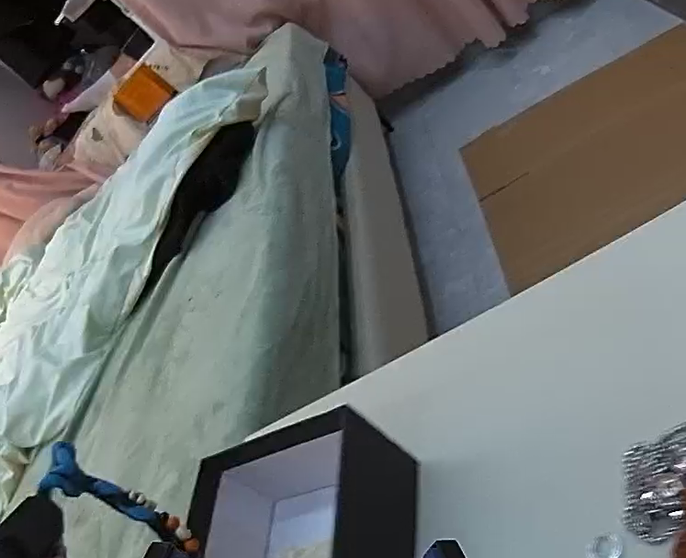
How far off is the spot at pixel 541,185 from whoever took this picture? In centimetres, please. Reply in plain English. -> 105.2 cm.
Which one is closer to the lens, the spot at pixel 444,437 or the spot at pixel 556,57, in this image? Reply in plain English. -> The spot at pixel 444,437, it seems.
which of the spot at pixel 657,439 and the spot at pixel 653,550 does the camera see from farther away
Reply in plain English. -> Looks like the spot at pixel 657,439.
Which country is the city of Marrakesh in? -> Morocco
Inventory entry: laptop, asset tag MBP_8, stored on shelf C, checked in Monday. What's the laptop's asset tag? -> The laptop's asset tag is MBP_8.
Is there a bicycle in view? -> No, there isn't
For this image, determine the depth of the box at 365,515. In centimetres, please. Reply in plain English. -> About 21.4 cm.
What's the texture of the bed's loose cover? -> Wrinkled and creased
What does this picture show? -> A tilted view of a bedroom with a bed in pale green covers, pink fabric hanging behind it, brown cardboard on a grey floor, and a black-edged open box in front.
